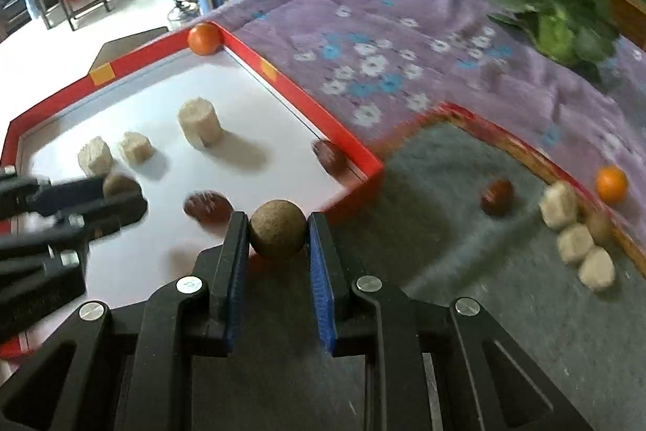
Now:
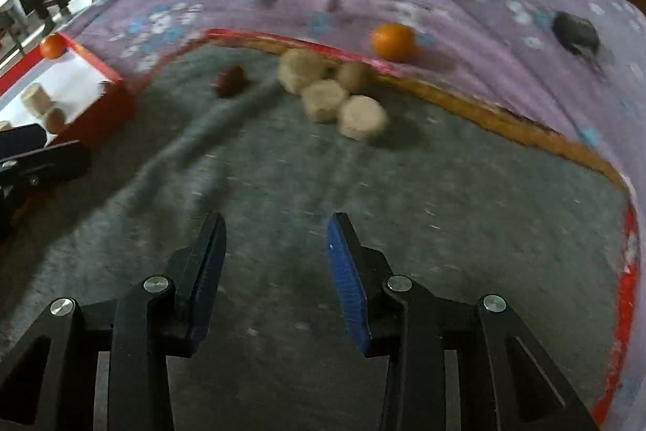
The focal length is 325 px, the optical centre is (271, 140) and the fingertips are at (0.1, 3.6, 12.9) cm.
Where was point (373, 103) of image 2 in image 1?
[607, 258]
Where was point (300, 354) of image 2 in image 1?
out of view
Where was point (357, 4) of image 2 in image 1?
[576, 121]
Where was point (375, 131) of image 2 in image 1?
[604, 286]
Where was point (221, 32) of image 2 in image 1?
[466, 114]
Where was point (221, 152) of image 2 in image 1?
[492, 284]
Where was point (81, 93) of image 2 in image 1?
[274, 135]
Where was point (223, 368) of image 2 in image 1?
out of view
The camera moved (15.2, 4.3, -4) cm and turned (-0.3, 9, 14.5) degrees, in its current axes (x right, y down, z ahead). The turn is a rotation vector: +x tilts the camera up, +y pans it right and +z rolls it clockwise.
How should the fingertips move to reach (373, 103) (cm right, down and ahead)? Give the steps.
Match in image 1: (607, 258)
Lens distortion: too large to triangulate
Depth ≈ 18.3 cm
Right of the camera ≈ 6.0 cm
Down from the camera ≈ -2.2 cm
Offset = (right, down, depth) - fingertips = (6.0, -2.2, 18.3) - (0.1, 3.6, 12.9) = (5.9, -5.8, 5.4) cm
Is that point where the fingertips would close? no
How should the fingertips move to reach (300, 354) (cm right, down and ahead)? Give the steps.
Match in image 1: out of view, so can't triangulate
Depth ≈ 12.4 cm
Right of the camera ≈ 1.3 cm
Down from the camera ≈ 9.7 cm
Offset = (right, down, depth) - fingertips = (1.3, 9.7, 12.4) - (0.1, 3.6, 12.9) = (1.2, 6.1, -0.5) cm
Is that point where the fingertips would close? no
